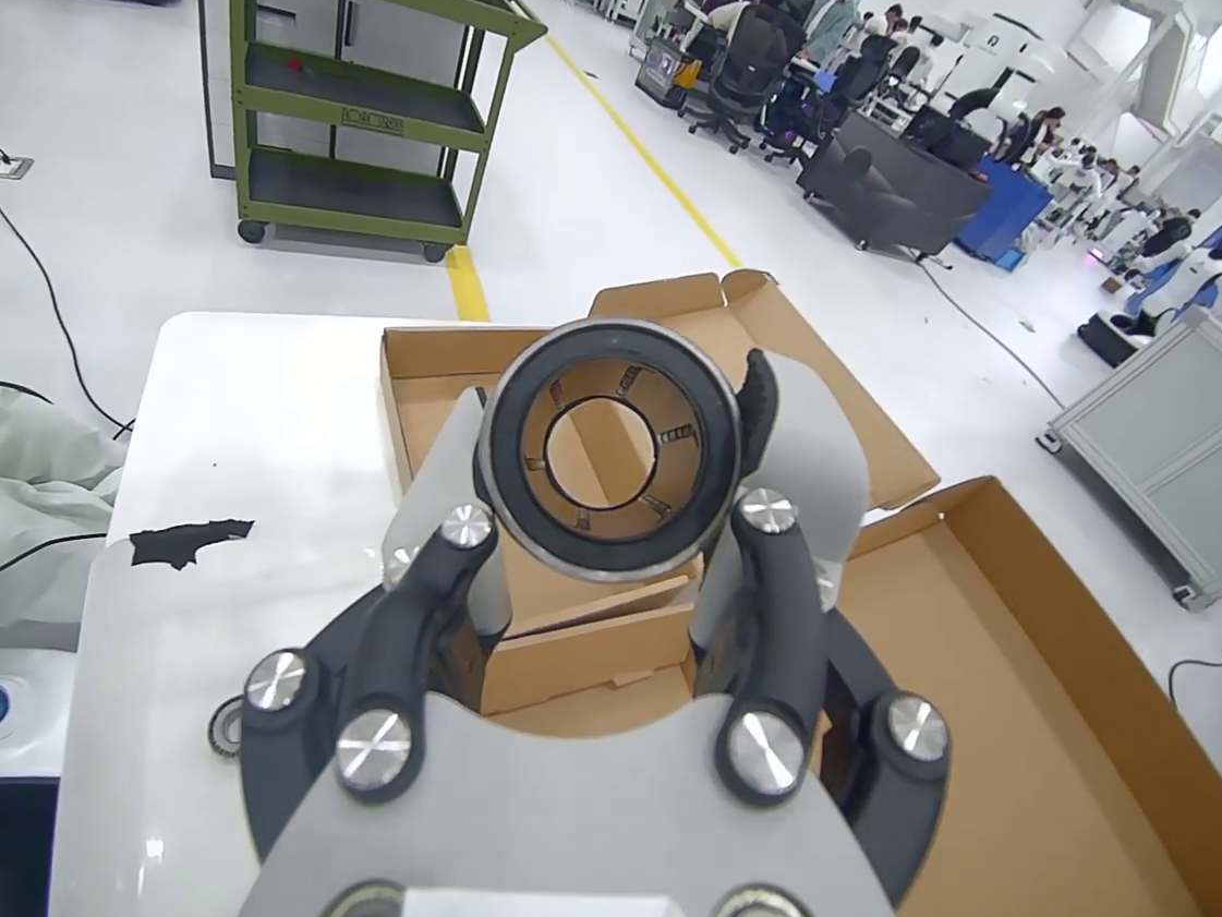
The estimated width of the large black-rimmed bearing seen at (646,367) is 2 inches.
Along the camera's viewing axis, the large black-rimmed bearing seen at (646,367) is 4 inches out.
